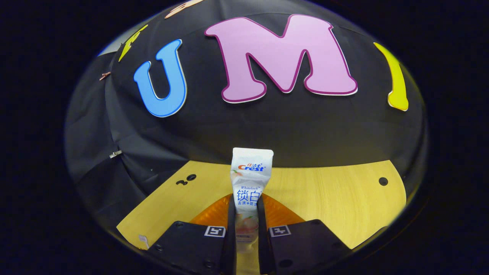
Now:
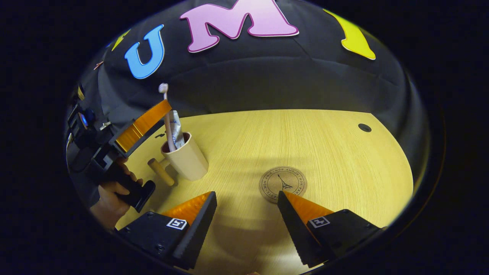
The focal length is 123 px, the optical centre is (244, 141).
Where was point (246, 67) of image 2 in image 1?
[292, 130]
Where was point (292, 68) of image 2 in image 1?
[336, 133]
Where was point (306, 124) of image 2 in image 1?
[339, 188]
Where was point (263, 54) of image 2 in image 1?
[313, 117]
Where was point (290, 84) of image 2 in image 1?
[330, 147]
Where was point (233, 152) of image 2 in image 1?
hidden
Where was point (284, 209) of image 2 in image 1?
on the gripper
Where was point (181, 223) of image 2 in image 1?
on the gripper
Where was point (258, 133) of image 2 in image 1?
[298, 201]
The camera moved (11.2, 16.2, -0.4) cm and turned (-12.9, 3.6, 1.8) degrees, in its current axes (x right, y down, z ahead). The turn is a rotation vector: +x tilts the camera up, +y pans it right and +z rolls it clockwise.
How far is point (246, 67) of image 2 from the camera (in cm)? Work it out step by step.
In image 1: (292, 130)
Lens distortion: too large to triangulate
Depth ~ 34.6 cm
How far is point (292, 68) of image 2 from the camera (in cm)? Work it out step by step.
In image 1: (336, 133)
Lens distortion: too large to triangulate
Depth ~ 31.6 cm
